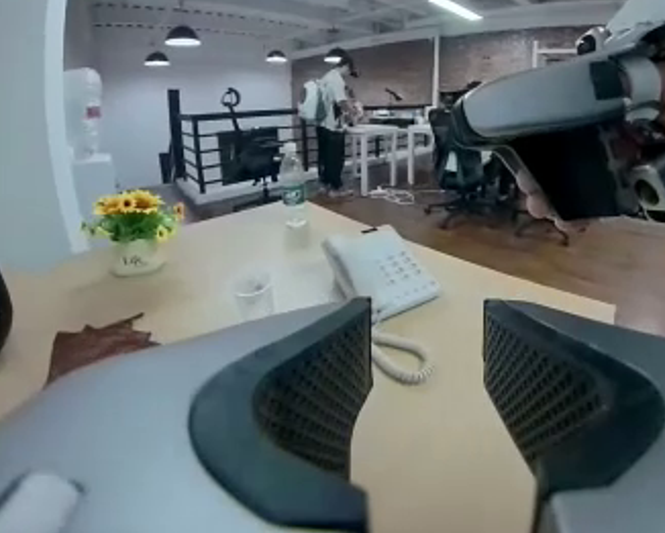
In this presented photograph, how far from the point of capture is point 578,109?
90mm

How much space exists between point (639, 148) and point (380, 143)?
4853 mm

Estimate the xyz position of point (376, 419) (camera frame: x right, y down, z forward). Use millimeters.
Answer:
(44, 184, 376)

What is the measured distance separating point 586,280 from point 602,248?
575mm

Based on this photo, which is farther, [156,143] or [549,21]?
[156,143]

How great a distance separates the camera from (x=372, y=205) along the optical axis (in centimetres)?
316.7

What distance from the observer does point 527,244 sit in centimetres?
211.8

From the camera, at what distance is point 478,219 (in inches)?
103.11

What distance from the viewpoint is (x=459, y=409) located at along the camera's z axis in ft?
1.196

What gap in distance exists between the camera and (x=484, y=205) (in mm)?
2722

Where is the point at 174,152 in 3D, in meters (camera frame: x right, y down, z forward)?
(-2.172, -1.365, 3.937)

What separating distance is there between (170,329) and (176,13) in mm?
6321

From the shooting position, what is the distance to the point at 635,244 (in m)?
1.789

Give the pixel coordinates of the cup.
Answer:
(249, 293)

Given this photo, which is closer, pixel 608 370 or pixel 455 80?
pixel 608 370

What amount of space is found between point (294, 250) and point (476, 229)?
83.94 inches

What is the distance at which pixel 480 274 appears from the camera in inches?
23.46
